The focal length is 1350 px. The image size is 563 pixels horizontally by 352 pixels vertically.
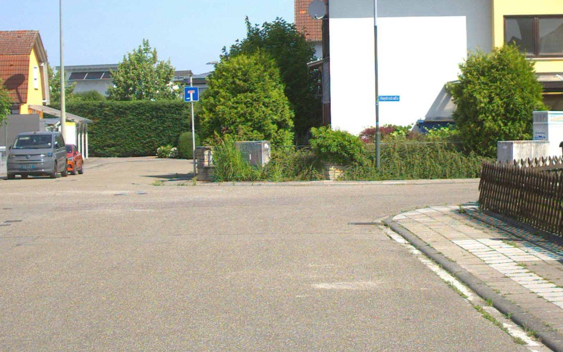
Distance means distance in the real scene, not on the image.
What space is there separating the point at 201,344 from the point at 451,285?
4106 millimetres

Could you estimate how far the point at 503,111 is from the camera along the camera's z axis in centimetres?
3519

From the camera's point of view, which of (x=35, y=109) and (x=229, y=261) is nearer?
(x=229, y=261)

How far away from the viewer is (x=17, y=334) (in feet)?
31.1

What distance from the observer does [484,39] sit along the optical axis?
140 feet

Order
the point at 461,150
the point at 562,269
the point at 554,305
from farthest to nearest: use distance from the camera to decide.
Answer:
the point at 461,150 > the point at 562,269 > the point at 554,305

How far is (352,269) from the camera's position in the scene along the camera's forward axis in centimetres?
1384

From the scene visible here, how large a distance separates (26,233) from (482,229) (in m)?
6.40

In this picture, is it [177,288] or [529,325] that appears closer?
[529,325]

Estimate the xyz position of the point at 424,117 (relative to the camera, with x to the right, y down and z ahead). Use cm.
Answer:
(454, -186, 4279)

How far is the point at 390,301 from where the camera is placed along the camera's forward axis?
1150 centimetres

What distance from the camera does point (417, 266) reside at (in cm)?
1409

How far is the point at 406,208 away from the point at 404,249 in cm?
746

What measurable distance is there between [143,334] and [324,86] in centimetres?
3995

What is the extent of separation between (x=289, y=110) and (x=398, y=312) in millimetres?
32685

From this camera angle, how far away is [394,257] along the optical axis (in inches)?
596

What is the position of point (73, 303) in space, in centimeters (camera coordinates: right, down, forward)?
(-173, 105, 1124)

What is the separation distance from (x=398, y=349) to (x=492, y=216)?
11.7 m

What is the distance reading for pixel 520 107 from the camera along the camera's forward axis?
35235 millimetres

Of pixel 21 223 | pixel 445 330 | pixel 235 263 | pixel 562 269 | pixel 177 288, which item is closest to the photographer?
pixel 445 330

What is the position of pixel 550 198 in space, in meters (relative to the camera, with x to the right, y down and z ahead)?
(3.55, 0.29, 17.80)

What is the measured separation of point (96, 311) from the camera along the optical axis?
10699mm

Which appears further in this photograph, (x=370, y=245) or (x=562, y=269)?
(x=370, y=245)
